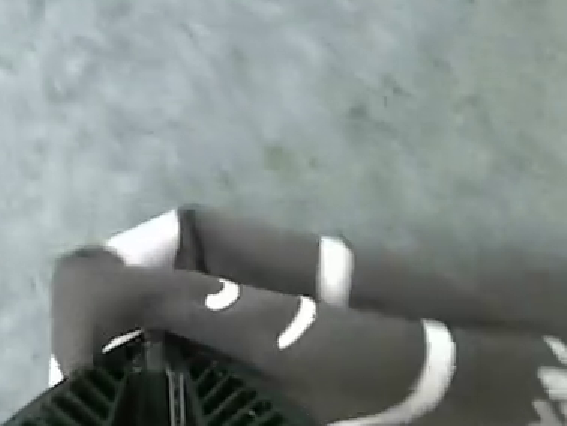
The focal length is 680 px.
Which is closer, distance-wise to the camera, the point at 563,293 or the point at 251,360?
the point at 251,360

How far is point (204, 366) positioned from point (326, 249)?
3.7 centimetres

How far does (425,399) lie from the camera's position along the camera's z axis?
5.25 inches

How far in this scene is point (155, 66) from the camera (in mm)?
132

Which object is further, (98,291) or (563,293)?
(563,293)

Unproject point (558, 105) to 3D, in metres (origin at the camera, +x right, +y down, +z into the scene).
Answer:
(0.054, -0.021, 0.144)

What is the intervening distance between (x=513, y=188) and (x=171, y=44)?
2.93 inches

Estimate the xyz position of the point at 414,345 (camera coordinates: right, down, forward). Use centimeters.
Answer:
(2.4, 2.5, 13.1)

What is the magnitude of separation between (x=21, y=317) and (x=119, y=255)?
0.097 feet

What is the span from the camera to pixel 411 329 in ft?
0.43

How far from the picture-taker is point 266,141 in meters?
0.14

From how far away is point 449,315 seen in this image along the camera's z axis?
5.57 inches

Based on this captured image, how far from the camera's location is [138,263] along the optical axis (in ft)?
0.41

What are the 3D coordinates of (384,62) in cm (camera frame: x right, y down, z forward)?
(1.9, -2.9, 13.8)

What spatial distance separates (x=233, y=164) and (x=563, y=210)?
68mm

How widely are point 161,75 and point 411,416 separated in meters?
0.08

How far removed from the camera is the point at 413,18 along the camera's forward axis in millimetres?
137

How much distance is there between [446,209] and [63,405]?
0.280 feet

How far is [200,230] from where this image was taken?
0.13 m

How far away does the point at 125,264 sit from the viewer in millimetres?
125
